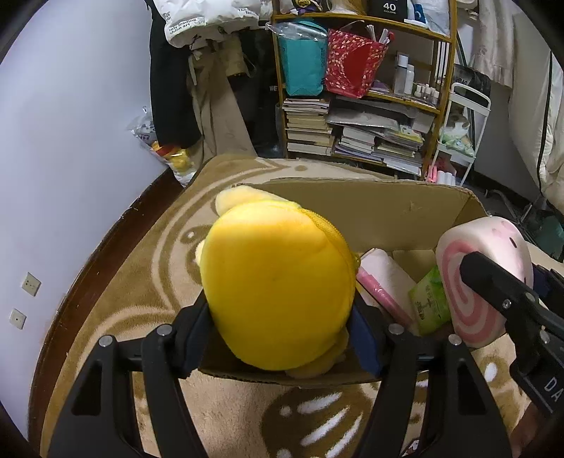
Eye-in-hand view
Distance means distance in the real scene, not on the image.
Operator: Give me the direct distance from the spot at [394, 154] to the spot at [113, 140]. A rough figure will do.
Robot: Approx. 1.28 m
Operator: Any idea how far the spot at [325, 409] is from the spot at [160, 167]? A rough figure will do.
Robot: Approx. 1.22 m
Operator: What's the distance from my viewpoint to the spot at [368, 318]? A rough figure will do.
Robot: Approx. 0.08 m
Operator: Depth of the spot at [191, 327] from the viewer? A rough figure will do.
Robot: Approx. 0.08 m
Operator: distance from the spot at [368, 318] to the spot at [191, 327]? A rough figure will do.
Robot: Approx. 0.07 m
